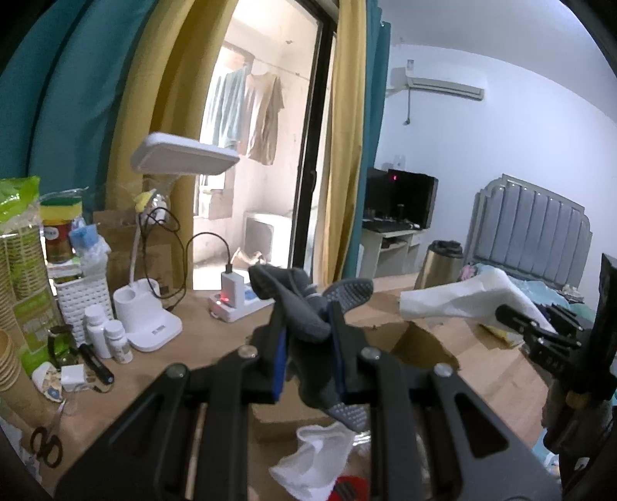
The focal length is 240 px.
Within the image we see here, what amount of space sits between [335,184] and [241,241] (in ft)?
6.35

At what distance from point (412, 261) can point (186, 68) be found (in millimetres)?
2080

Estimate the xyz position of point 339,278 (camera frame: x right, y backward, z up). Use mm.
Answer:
(173, -1238, -156)

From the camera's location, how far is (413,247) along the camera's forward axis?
1.82 meters

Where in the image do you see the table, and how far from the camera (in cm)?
(201, 331), 36.1 cm

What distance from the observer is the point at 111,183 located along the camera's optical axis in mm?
372

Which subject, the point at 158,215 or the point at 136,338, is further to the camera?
the point at 158,215

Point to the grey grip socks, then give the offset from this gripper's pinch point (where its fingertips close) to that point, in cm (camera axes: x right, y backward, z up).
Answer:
(304, 304), offset (-0.1, 1.3, 0.7)

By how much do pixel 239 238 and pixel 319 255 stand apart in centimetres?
174.4

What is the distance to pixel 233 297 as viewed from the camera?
15.63 inches

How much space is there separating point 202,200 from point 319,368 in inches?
98.28

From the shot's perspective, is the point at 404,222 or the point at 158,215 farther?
the point at 404,222

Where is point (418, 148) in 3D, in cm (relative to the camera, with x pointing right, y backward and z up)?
(105.5, -192.5, 95.6)

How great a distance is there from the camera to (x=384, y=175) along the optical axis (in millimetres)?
1799

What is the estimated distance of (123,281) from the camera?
0.34 meters

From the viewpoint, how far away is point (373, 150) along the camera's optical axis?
5.434 ft

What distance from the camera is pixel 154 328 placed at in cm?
31.4

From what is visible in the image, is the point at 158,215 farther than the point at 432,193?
No

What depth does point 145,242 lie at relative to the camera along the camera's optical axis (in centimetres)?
32.7
